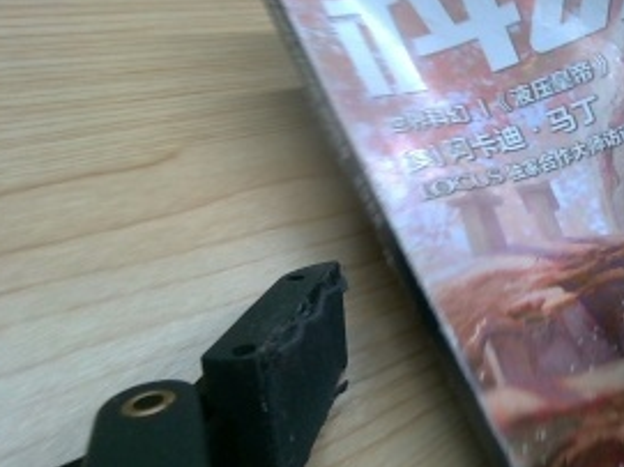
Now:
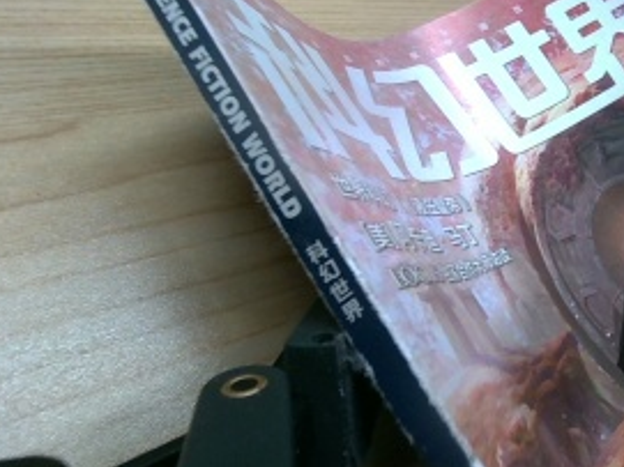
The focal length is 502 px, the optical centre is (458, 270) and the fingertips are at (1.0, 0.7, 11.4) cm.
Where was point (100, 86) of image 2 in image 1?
[197, 119]
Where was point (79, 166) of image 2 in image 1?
[181, 189]
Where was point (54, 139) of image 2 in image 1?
[161, 166]
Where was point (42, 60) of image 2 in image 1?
[152, 101]
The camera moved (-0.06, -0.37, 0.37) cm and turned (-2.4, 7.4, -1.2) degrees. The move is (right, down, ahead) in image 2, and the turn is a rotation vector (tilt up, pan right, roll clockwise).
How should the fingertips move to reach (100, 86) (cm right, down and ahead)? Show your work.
In image 1: (197, 119)
Lens distortion: small
Corrected for the turn = (197, 119) rotated by (2.4, -7.4, 1.2) degrees = (107, 76)
Parallax in y = 76 - 86 = -10 px
Pixels from centre = 76 - 270 = -194 px
Depth = (focal length * move down - pixels from centre * move ahead) / parallax = (502 * (-0.37) - (-194) * 0.37) / (-10) = (-185.74 - (-71.78)) / (-10) = -113.96 / (-10) = 11.4 cm
Right of the camera ~ -8.3 cm
Down from the camera ~ -4.2 cm
From the fingertips = (right, down, depth) - fingertips = (-8.3, -4.2, 11.4) - (1.0, 0.7, 11.4) = (-9.3, -4.9, 0.0) cm
If I closed now, would that point be between the fingertips? no
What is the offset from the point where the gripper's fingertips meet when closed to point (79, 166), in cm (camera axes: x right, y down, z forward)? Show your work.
In image 1: (181, 189)
Lens distortion: small
Corrected for the turn = (181, 189) rotated by (2.4, -7.4, 1.2) degrees = (89, 152)
Parallax in y = 152 - 166 = -14 px
Pixels from centre = 152 - 270 = -118 px
Depth = (focal length * move down - pixels from centre * move ahead) / parallax = (502 * (-0.37) - (-118) * 0.37) / (-14) = (-185.74 - (-43.66)) / (-14) = -142.08 / (-14) = 10.1 cm
Right of the camera = (x - centre x) * depth / focal length = (79 - 458) * 10.1 / 502 = -7.6 cm
Down from the camera = (y - centre y) * depth / focal length = (166 - 270) * 10.1 / 502 = -2.1 cm
From the fingertips = (right, down, depth) - fingertips = (-7.6, -2.1, 10.1) - (1.0, 0.7, 11.4) = (-8.6, -2.8, -1.3) cm
If I closed now, would that point be between the fingertips? no
